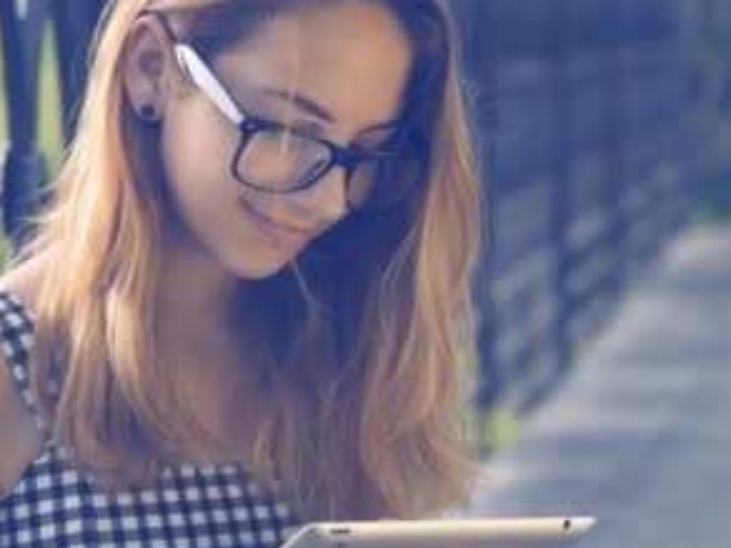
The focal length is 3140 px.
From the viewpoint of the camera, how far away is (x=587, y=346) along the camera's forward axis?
9878 millimetres

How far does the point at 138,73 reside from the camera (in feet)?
7.77

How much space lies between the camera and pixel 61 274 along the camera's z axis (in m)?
2.34

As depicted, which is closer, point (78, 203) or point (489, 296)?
point (78, 203)

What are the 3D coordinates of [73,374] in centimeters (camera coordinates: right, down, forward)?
(-21, 7, 228)

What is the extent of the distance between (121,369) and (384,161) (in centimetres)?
26

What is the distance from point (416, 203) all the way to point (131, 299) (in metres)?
0.26

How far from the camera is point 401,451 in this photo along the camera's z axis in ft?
8.29

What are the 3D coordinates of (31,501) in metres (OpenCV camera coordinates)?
(-0.24, 0.17, 2.29)

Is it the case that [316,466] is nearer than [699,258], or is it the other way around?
[316,466]

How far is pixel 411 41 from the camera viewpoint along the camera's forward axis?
94.2 inches

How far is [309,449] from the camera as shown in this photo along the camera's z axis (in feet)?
8.01

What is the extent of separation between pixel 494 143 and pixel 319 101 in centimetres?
453

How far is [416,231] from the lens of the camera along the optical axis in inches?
96.7

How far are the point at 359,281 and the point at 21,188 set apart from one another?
44.3 inches

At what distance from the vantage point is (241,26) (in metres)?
2.34

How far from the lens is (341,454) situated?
2472 millimetres

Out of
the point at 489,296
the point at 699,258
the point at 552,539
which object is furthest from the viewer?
the point at 699,258

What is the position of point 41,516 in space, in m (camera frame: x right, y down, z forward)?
(-0.24, 0.18, 2.29)

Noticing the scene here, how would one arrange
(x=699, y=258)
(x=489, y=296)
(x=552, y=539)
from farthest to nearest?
1. (x=699, y=258)
2. (x=489, y=296)
3. (x=552, y=539)

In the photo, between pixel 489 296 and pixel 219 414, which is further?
pixel 489 296

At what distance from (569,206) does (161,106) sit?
22.4 ft

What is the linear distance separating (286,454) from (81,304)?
215mm
